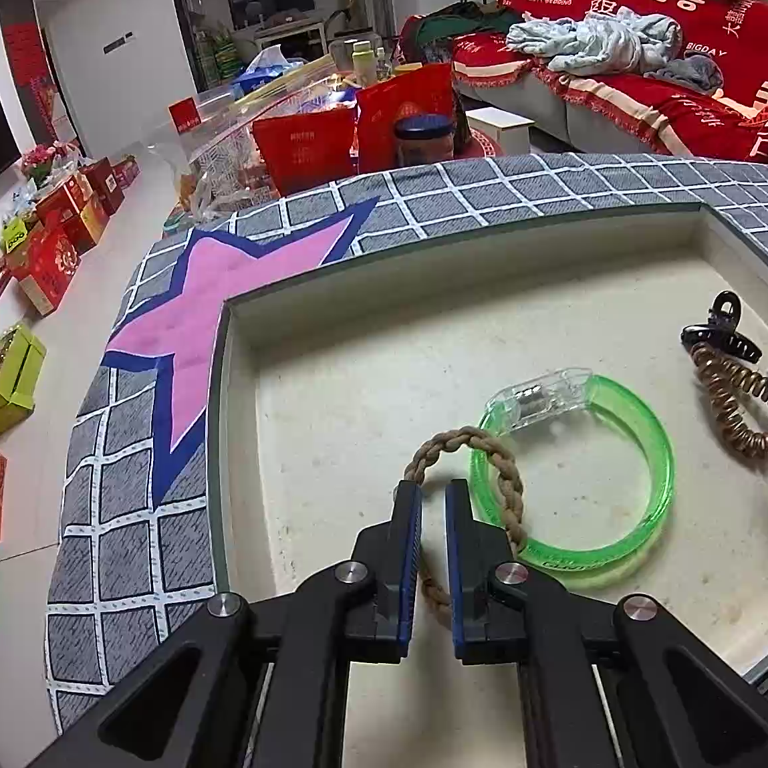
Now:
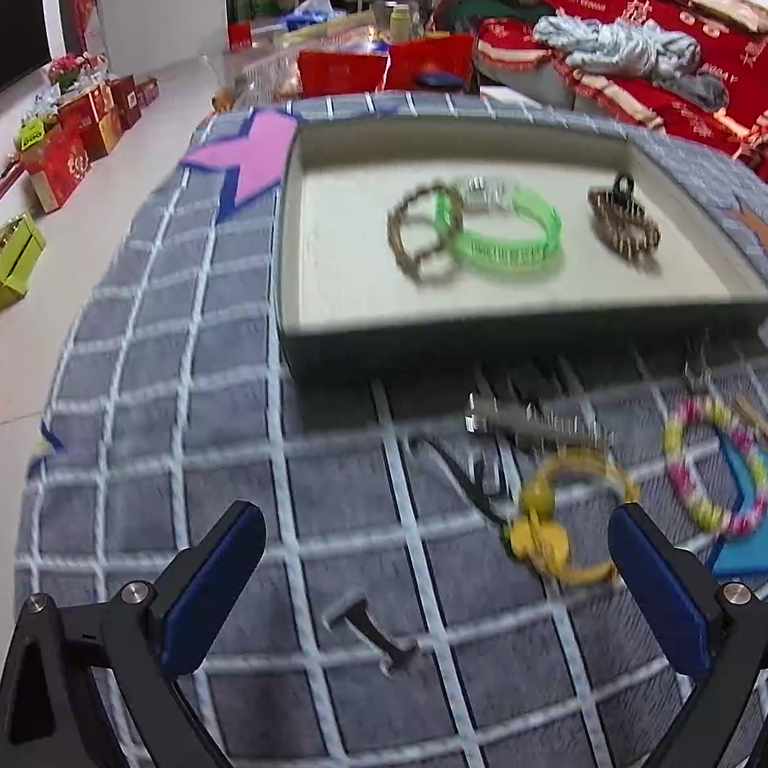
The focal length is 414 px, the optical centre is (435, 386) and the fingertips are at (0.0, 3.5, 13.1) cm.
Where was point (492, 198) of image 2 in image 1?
[555, 408]
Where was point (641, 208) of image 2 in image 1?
[750, 341]
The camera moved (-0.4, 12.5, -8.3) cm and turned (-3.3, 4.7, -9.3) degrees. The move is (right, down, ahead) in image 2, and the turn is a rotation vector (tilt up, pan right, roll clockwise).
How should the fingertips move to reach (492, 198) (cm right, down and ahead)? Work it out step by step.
Same point in image 1: (555, 408)
Lens distortion: too large to triangulate
Depth by eye ≈ 24.6 cm
Right of the camera ≈ 3.7 cm
Down from the camera ≈ -12.2 cm
From the fingertips = (right, down, depth) - fingertips = (3.7, -12.2, 24.6) - (0.0, 3.5, 13.1) = (3.7, -15.7, 11.5) cm
Is that point where the fingertips would close? no
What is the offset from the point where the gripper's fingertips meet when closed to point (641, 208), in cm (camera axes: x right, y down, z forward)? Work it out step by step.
Same point in image 1: (750, 341)
Lens distortion: too large to triangulate
Depth by eye ≈ 25.2 cm
Right of the camera ≈ 14.8 cm
Down from the camera ≈ -12.9 cm
From the fingertips = (right, down, depth) - fingertips = (14.8, -12.9, 25.2) - (0.0, 3.5, 13.1) = (14.8, -16.4, 12.1) cm
Is that point where the fingertips would close? no
